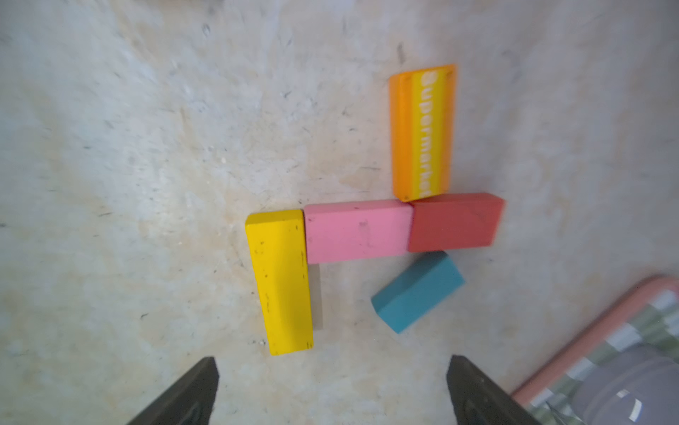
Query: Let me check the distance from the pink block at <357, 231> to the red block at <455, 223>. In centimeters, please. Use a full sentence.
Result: A straight line from the pink block at <357, 231> to the red block at <455, 223> would be 5.8 centimeters long.
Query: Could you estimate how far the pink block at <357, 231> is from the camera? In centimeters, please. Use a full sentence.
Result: Measured from the camera, the pink block at <357, 231> is 12.9 centimeters away.
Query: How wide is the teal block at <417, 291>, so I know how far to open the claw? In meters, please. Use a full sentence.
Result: The width across the teal block at <417, 291> works out to 0.031 meters.
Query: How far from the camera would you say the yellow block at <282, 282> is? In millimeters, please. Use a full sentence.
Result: The camera is separated from the yellow block at <282, 282> by 135 millimeters.
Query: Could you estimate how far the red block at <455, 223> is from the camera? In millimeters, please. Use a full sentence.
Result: From the viewpoint of this photo, the red block at <455, 223> is 138 millimeters away.
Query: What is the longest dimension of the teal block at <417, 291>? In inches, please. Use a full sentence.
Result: Based on the photo, the length of the teal block at <417, 291> is estimated at 2.3 inches.
